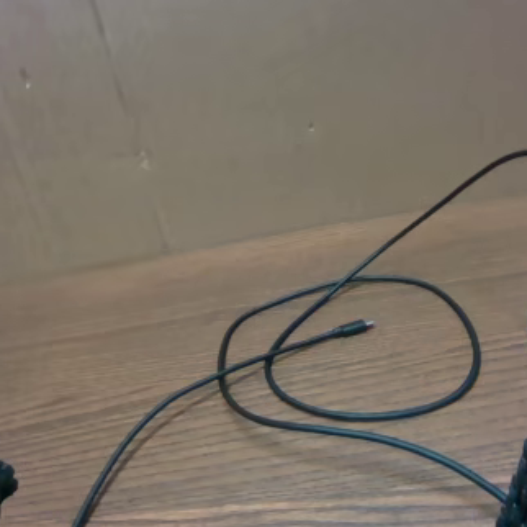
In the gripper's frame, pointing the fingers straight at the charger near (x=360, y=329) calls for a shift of 8 centimetres right and 14 centimetres down.
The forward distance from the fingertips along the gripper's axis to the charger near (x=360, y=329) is 30 centimetres.
